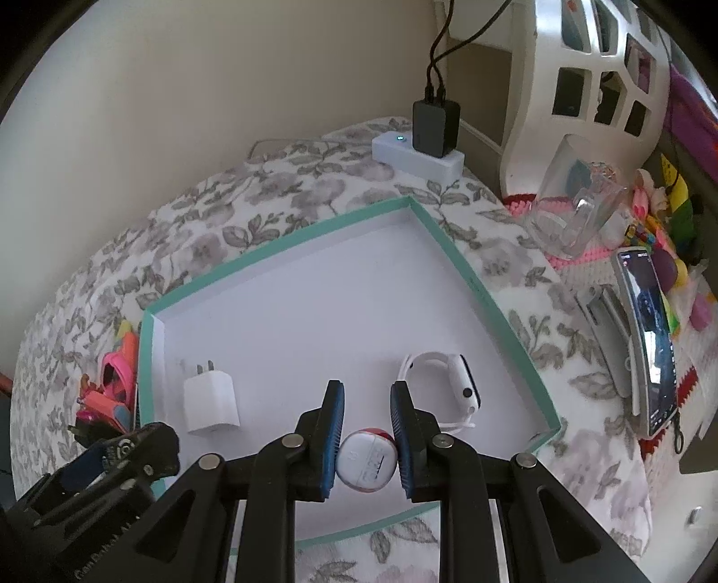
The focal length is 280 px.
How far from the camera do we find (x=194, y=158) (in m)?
0.373

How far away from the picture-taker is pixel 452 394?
7.16 inches

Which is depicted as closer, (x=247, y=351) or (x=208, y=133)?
(x=247, y=351)

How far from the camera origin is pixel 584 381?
16.9 cm

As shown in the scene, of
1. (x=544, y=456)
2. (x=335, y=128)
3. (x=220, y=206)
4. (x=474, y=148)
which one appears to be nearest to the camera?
(x=544, y=456)

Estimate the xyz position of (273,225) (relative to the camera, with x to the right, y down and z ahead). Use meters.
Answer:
(-0.103, -0.104, 0.293)

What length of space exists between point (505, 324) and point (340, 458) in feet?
0.482

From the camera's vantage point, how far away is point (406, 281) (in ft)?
0.758

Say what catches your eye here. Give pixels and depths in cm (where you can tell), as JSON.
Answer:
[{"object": "black adapter", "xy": [424, 148], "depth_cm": 27.4}, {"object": "white basket", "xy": [588, 90]}, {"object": "white smartwatch", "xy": [455, 381], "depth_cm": 16.1}, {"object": "glass", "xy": [570, 211]}, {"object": "phone", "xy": [646, 332]}, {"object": "white charger plug", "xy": [209, 404], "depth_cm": 17.0}]

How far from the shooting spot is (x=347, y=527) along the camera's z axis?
147 mm

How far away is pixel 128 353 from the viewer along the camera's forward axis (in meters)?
0.215

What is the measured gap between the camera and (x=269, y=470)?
6.3 centimetres

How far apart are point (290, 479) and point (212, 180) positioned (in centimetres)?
48.4

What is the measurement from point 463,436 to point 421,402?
1.54 inches

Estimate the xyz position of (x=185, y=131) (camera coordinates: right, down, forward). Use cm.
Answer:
(-31.0, -32.1, 32.3)

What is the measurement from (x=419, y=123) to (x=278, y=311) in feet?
0.824

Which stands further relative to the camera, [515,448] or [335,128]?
[335,128]

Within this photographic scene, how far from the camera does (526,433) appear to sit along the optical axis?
0.160 m
